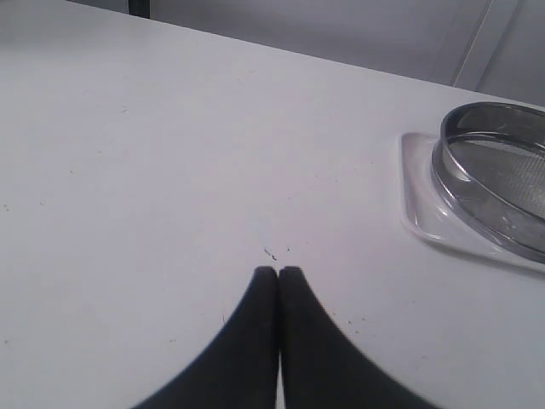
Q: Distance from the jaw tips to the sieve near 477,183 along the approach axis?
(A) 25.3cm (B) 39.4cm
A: A
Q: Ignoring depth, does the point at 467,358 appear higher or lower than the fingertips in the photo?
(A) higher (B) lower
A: B
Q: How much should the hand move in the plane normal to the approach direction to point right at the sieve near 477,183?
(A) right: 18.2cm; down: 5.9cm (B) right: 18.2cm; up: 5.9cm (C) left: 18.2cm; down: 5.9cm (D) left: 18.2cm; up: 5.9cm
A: A
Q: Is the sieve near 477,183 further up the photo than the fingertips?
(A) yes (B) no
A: A
